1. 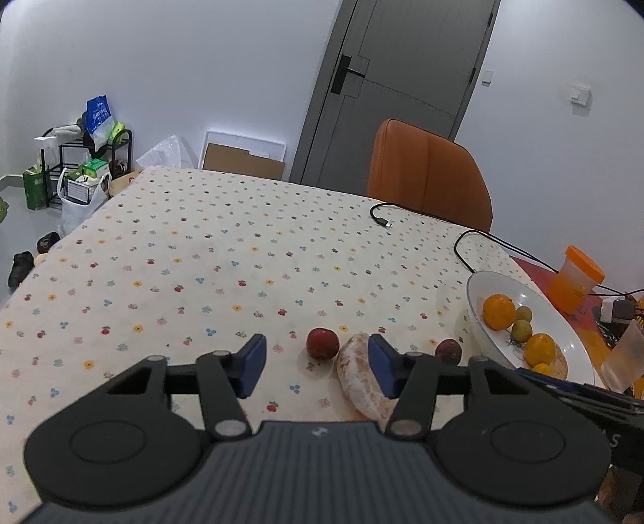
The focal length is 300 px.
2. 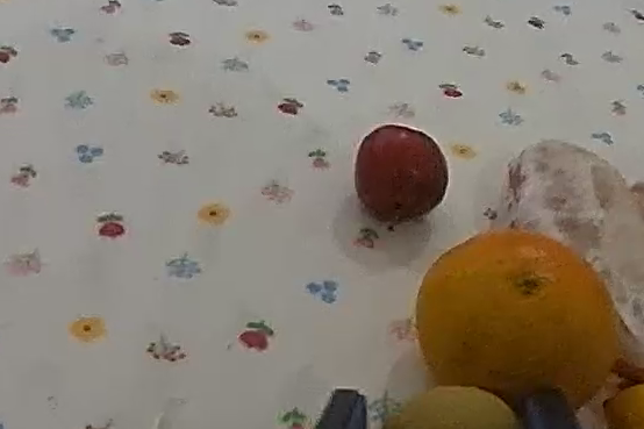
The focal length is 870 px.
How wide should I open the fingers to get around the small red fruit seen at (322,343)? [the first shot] 2.4 centimetres
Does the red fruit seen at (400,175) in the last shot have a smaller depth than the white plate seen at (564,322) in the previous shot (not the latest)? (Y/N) Y
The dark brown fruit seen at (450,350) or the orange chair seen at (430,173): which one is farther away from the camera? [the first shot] the orange chair
